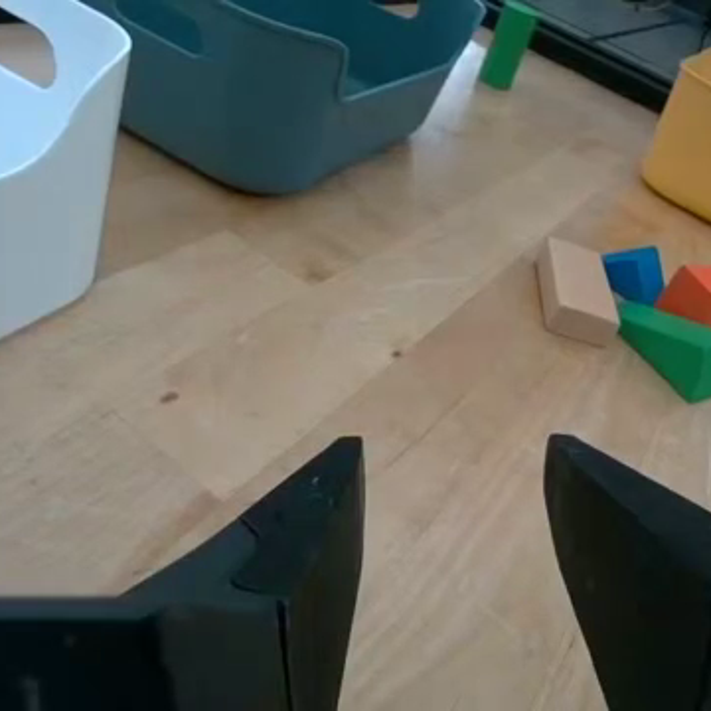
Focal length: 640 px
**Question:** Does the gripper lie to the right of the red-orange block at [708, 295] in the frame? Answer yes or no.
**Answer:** no

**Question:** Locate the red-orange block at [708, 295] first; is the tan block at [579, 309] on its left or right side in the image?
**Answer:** left

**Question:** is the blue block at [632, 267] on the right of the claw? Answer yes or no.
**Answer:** yes

